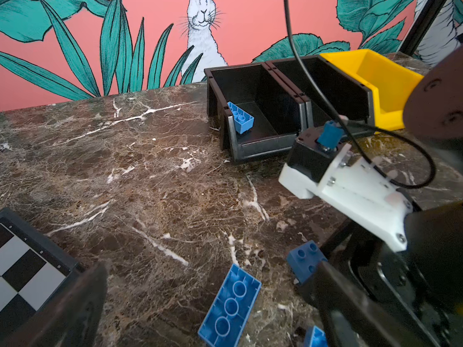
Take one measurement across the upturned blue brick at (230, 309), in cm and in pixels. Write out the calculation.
Real size ≈ 3.3 cm
Edge pixels: (214, 301), (248, 318)
Size in pixels = sqrt((248 - 214)^2 + (318 - 301)^2) = 38 px
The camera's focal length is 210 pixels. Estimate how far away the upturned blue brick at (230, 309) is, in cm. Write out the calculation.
Depth = focal length * real size / size in pixels = 210 * 3.3 / 38 = 18.2 cm
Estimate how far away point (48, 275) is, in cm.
19.6
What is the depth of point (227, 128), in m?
0.314
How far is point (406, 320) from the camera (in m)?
0.119
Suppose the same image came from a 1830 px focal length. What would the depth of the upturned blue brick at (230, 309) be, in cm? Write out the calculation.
Depth = focal length * real size / size in pixels = 1830 * 3.3 / 38 = 158.9 cm
